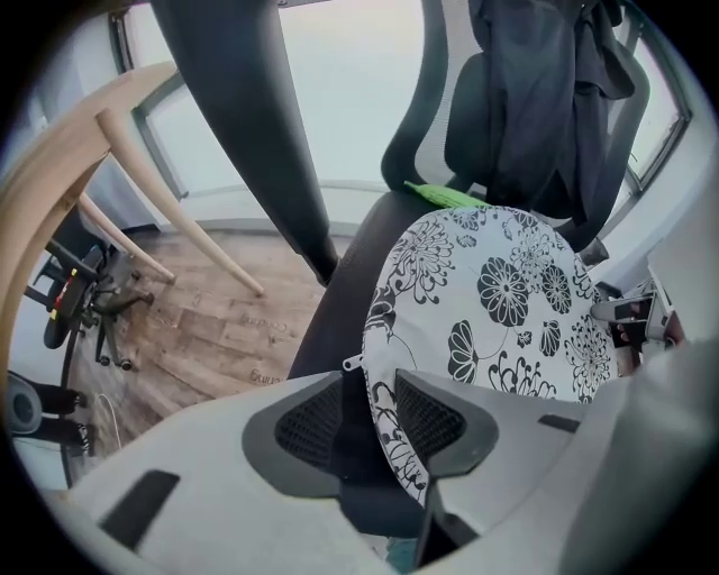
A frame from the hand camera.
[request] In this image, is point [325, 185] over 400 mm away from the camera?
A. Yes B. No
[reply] A
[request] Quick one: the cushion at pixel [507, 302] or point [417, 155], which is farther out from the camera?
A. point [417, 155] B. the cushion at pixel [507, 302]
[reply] A
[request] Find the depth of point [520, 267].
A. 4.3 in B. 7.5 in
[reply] B
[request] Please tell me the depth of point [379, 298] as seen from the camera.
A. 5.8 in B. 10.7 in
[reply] A
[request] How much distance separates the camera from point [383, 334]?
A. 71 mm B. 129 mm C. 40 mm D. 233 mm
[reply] B
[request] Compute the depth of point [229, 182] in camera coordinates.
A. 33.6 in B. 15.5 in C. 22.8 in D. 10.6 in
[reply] A
